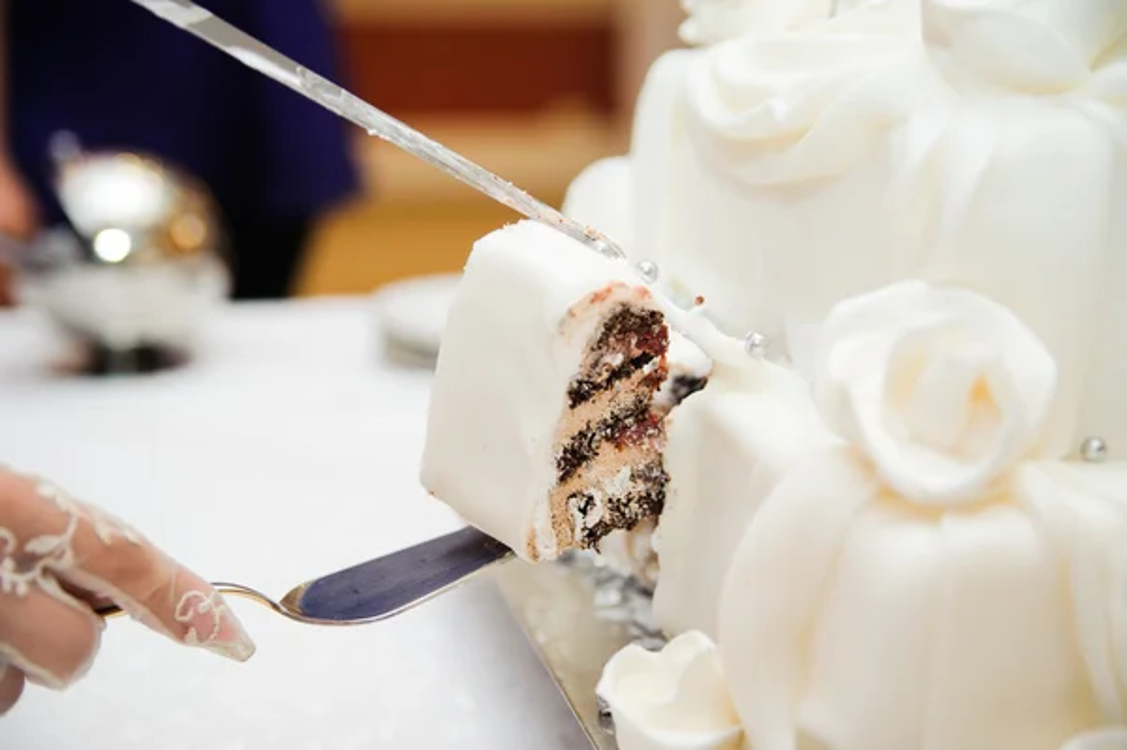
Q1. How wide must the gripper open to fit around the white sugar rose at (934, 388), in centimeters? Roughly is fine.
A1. 7 cm

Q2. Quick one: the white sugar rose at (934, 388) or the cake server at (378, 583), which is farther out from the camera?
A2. the cake server

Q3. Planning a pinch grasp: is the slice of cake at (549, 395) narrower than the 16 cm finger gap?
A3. yes

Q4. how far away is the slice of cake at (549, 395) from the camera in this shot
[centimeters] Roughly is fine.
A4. 52 cm

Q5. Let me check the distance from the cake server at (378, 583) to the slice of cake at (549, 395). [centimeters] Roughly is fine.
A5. 9 cm

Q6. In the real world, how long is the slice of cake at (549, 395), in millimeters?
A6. 103 mm

